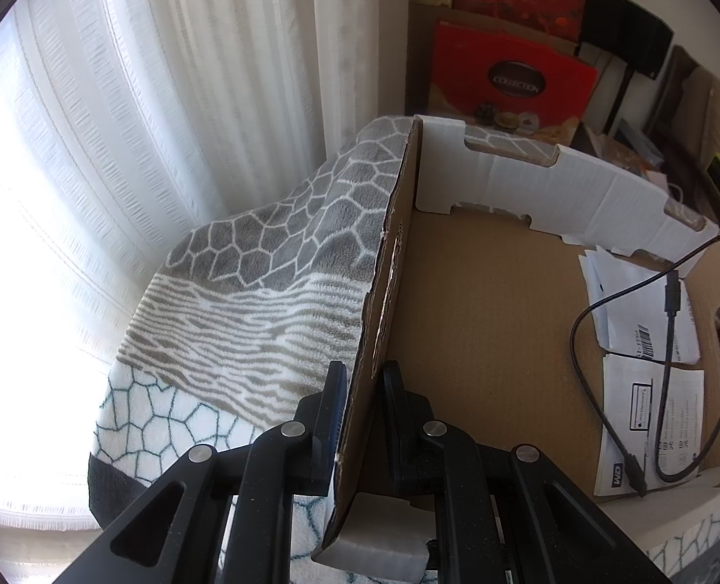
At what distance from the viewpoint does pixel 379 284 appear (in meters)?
0.10

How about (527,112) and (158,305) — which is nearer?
(158,305)

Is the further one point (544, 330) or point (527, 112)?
point (527, 112)

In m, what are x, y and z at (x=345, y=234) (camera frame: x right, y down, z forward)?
(-0.009, -0.034, 0.179)

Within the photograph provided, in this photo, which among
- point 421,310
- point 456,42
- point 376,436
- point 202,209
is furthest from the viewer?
point 456,42

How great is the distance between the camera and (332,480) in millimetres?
68

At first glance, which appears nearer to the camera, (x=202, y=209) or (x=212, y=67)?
(x=212, y=67)

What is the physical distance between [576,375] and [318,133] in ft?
1.06

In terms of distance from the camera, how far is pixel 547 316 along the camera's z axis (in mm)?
139

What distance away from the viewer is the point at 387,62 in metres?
0.32

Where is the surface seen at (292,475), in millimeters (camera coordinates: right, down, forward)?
(-17, 45, 64)

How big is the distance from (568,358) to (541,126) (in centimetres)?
57.4

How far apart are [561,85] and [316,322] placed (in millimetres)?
611

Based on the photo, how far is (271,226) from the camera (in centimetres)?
25.8

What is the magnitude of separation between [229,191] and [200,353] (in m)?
0.20

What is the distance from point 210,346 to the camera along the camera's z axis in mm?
202

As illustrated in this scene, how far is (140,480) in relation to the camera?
0.516 ft

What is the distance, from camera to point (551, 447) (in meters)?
0.11

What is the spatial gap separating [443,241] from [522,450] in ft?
0.41

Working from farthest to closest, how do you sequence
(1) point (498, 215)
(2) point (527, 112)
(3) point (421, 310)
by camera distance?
(2) point (527, 112), (1) point (498, 215), (3) point (421, 310)

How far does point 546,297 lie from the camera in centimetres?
14.5

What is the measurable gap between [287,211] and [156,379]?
0.618ft

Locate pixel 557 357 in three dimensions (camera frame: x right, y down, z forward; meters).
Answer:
(0.100, 0.033, 0.127)
